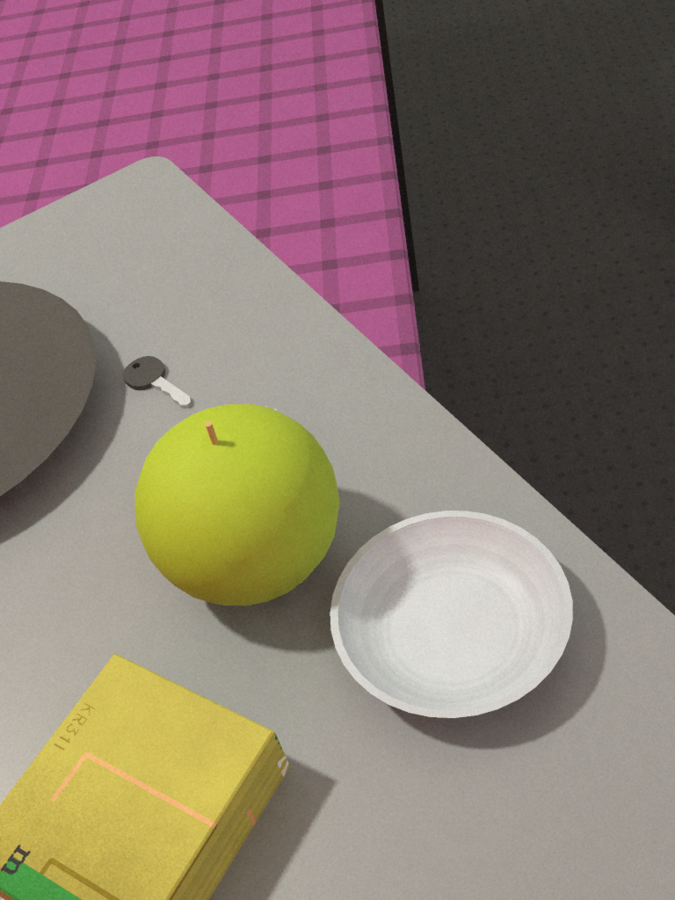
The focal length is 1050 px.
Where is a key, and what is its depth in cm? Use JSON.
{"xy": [153, 378], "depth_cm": 52.1}
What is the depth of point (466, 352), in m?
1.836
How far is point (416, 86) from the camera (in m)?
2.435
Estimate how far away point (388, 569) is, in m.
0.417
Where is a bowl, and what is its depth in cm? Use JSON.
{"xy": [451, 613], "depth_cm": 40.5}
